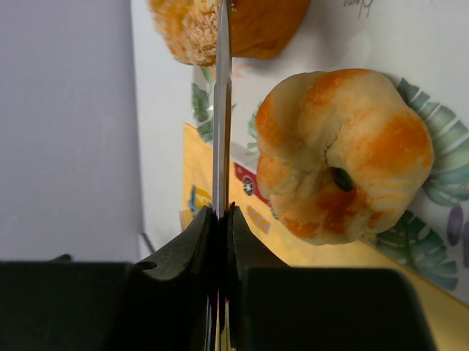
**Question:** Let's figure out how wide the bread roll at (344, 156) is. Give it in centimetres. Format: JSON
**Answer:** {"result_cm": 10}

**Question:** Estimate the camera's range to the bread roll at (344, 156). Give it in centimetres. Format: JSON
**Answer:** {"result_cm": 15}

